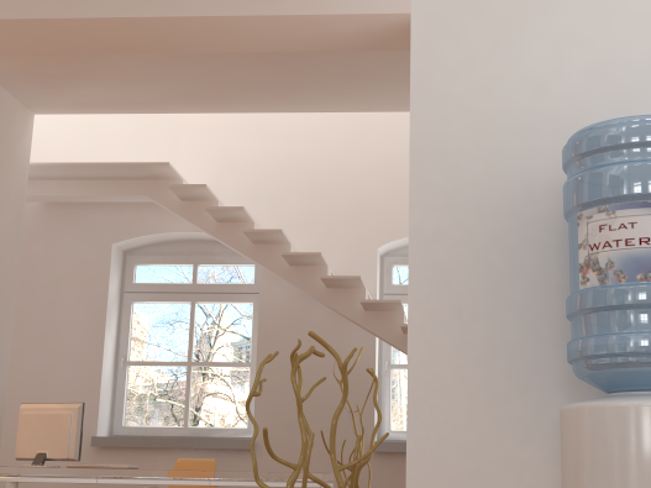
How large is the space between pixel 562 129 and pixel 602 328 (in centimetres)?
67

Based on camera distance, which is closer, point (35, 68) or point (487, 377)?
point (487, 377)

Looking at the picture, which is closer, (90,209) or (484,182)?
(484,182)

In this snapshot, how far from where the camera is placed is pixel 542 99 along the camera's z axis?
273cm

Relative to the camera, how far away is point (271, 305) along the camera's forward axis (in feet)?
30.4

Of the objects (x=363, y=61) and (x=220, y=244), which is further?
(x=220, y=244)

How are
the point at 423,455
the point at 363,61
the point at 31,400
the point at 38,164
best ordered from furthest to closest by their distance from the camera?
1. the point at 31,400
2. the point at 38,164
3. the point at 363,61
4. the point at 423,455

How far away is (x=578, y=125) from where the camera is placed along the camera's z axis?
8.88 ft

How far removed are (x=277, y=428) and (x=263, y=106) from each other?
267 centimetres

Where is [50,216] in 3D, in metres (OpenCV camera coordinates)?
(-2.40, -0.24, 9.65)

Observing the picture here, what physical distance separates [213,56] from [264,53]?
0.35 meters

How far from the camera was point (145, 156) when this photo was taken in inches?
380

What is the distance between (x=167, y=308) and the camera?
11.5 metres

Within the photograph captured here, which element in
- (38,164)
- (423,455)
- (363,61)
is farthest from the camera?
(38,164)

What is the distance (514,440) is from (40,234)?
7658 millimetres

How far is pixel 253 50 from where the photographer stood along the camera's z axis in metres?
6.00

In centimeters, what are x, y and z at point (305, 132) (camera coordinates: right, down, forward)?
(-17, -97, 954)

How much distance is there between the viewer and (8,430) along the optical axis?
366 inches

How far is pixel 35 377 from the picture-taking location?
937cm

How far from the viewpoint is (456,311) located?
8.69 ft

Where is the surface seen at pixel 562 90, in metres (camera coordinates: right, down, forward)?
(0.60, -0.39, 2.73)

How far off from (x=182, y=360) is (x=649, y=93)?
9.13 meters

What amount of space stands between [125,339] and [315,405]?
1.85 meters
